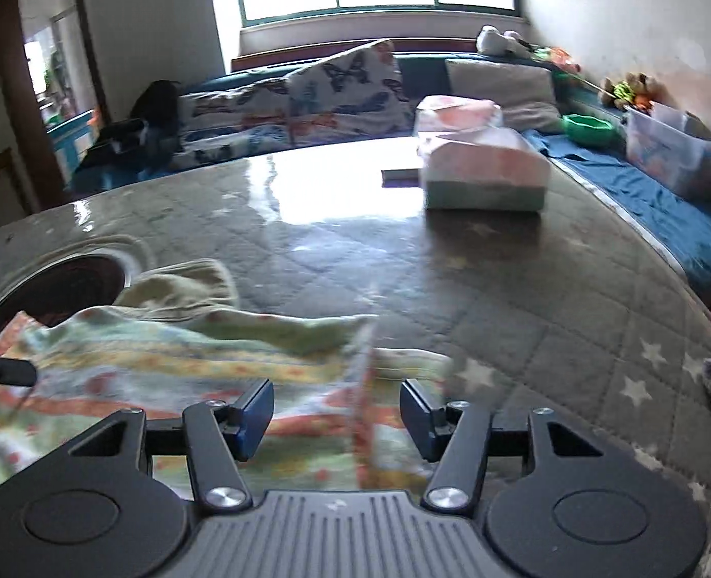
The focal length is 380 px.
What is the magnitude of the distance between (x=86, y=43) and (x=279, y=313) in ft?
7.998

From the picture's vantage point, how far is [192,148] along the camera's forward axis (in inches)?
63.02

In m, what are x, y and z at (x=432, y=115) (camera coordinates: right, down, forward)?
(0.107, -0.236, 0.473)

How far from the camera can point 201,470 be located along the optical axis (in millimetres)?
62

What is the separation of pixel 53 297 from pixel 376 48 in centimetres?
179.7

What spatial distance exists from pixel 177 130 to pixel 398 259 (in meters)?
1.861

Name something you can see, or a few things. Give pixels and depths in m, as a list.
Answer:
- table [489,298]: 0.248 m

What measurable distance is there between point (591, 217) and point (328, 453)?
13.45 inches

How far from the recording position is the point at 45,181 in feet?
6.527

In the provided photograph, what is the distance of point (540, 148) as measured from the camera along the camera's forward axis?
4.362 ft

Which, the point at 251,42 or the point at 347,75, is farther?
the point at 251,42

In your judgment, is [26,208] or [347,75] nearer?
[347,75]

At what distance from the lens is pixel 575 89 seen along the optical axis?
1670 millimetres

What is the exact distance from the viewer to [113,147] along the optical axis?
4.099 ft

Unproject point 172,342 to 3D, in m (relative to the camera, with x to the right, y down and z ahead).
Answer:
(-0.110, 0.032, 0.209)

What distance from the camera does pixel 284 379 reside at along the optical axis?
0.183m

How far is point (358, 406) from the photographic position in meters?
0.166

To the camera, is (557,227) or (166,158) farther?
(166,158)
